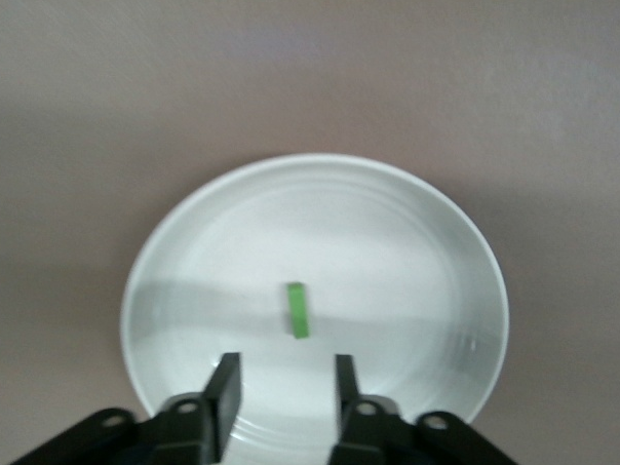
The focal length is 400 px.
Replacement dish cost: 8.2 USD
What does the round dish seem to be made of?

Glossy ceramic or plastic

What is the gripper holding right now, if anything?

Nothing, its jaws are open

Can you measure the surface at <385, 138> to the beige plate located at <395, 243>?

around 0.056 m

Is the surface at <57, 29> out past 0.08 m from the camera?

yep

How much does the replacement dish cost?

8.2 USD

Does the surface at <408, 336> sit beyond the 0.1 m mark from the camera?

yep

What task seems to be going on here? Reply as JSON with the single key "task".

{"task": "picking up or placing a small green object on a white plate"}

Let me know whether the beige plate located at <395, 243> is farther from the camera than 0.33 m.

nope

